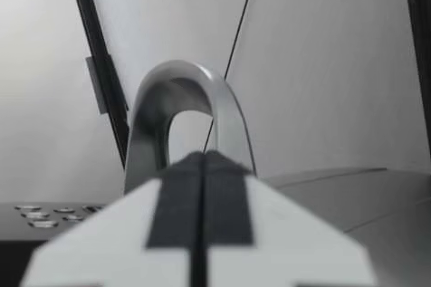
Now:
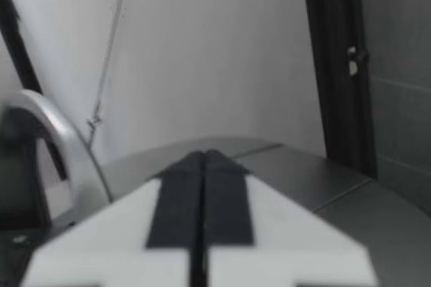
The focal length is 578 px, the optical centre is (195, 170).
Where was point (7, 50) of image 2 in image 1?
[113, 137]
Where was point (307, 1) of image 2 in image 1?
[412, 21]
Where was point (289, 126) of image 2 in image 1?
[391, 162]
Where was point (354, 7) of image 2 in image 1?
out of view
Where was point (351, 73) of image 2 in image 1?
out of view
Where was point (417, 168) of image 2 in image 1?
out of view
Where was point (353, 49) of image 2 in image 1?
out of view
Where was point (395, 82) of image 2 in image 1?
out of view
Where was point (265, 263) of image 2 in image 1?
on the gripper
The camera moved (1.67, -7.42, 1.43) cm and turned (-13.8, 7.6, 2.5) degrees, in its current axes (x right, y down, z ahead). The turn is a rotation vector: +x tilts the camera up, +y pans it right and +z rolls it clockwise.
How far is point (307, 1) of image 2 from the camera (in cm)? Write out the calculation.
In image 1: (412, 21)
Lens distortion: small
With the camera's turn undone = (412, 21) rotated by (13.8, -7.6, -2.5) degrees = (334, -139)
Disparity in y = -139 − 1 = -140 px
Pixels from centre = -139 − 170 = -309 px
Depth = (focal length × move down − pixels from centre × move ahead) / disparity = (578 × (-7.42) − (-309) × 1.43) / (-140) = (-4288.76 − (-441.87)) / (-140) = -3846.89 / (-140) = 27.5 cm
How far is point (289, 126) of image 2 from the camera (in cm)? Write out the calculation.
In image 1: (391, 162)
Lens distortion: small
With the camera's turn undone = (391, 162) rotated by (13.8, -7.6, -2.5) degrees = (310, 15)
Disparity in y = 15 − 126 = -111 px
Pixels from centre = 15 − 170 = -155 px
Depth = (focal length × move down − pixels from centre × move ahead) / disparity = (578 × (-7.42) − (-155) × 1.43) / (-111) = (-4288.76 − (-221.65)) / (-111) = -4067.11 / (-111) = 36.6 cm
